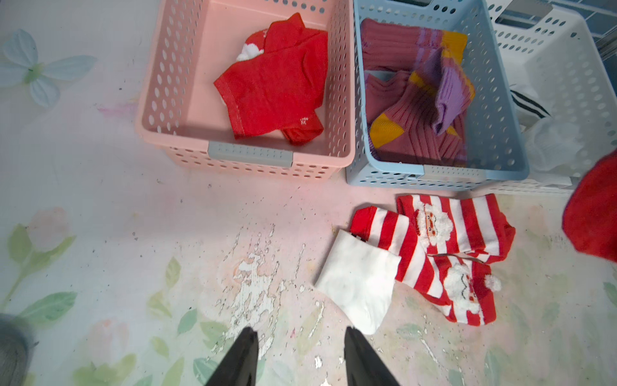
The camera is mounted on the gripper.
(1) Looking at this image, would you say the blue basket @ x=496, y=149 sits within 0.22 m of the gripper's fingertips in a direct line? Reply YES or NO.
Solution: NO
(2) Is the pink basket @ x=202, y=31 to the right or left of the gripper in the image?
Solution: Left
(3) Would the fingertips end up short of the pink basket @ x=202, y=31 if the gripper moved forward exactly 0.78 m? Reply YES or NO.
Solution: NO
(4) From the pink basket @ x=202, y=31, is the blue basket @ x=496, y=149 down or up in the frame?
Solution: Down
